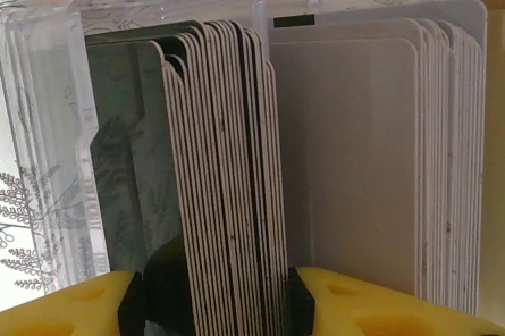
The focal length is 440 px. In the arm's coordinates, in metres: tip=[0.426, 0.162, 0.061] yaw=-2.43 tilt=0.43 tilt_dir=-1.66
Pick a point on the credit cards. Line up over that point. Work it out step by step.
Credit cards: pixel (223, 211)
Where the gripper would land: (215, 290)
Error right in the image ≈ -0.003 m
Error up in the image ≈ 0.022 m
Image right, in the arm's axes = (cos(yaw), sin(yaw)) = (cos(-2.43), sin(-2.43)) = (-0.757, -0.653)
Image up, in the arm's axes = (-sin(yaw), cos(yaw)) = (0.653, -0.757)
Move = error right × image right + error up × image up = -0.003 × (-0.757, -0.653) + 0.022 × (0.653, -0.757) = (0.017, -0.015) m
Goal = tip + move = (0.426, 0.162) + (0.017, -0.015) = (0.443, 0.147) m
Length of the move = √(0.017² + (-0.015)²) = 0.023 m
Already lined up (within 0.02 m)? 0.023 ≥ 0.02, so no
